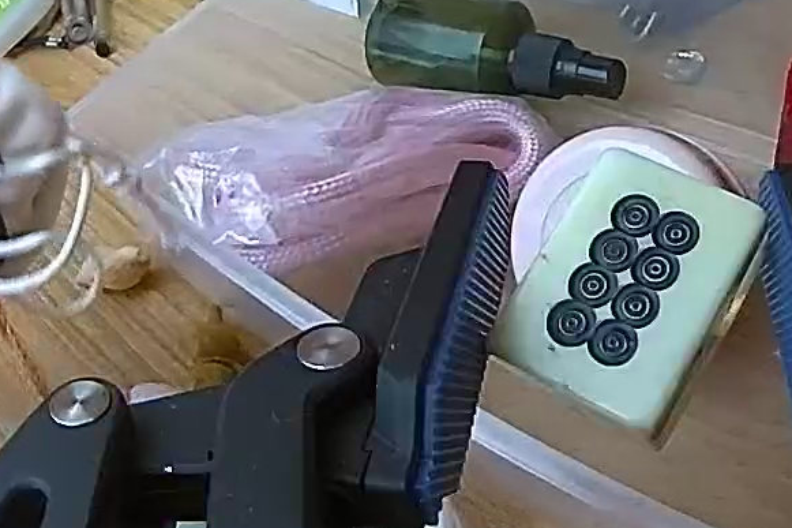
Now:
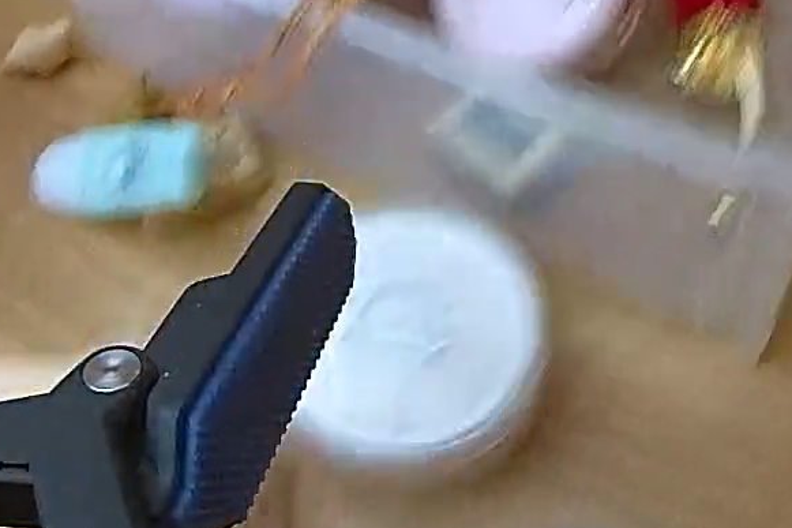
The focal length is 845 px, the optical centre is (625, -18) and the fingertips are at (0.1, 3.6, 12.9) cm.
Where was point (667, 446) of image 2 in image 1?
out of view
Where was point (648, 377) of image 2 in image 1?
out of view
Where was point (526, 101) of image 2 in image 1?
[597, 504]
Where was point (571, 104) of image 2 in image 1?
[652, 507]
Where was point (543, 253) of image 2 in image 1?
out of view
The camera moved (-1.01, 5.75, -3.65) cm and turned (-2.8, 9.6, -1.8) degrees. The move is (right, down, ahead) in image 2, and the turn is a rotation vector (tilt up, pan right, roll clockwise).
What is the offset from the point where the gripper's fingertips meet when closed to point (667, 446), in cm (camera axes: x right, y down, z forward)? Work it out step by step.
Match in image 1: out of view, so can't triangulate
Estimated depth ≈ 17.7 cm
Right of the camera ≈ 1.0 cm
Down from the camera ≈ 10.9 cm
From the fingertips = (right, down, depth) - fingertips = (1.0, 10.9, 17.7) - (0.1, 3.6, 12.9) = (0.9, 7.3, 4.8) cm
Between the fingers? no
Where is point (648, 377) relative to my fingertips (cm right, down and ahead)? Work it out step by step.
Match in image 1: out of view, so can't triangulate
Estimated depth ≈ 19.2 cm
Right of the camera ≈ 0.5 cm
Down from the camera ≈ 9.7 cm
From the fingertips = (right, down, depth) - fingertips = (0.5, 9.7, 19.2) - (0.1, 3.6, 12.9) = (0.4, 6.1, 6.3) cm
Between the fingers? no
